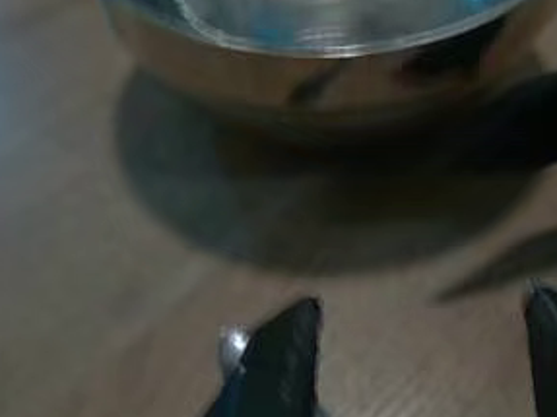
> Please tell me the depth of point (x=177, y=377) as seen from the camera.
21.4 centimetres
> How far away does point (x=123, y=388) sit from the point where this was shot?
21.3 centimetres
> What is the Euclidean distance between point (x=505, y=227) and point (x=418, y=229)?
2.7 centimetres
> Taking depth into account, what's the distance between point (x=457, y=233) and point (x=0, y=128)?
16.4 centimetres
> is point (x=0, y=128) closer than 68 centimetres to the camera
yes
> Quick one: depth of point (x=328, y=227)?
24.5 centimetres
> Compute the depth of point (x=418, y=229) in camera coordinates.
24.2 centimetres
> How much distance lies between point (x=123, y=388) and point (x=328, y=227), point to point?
7.7 centimetres
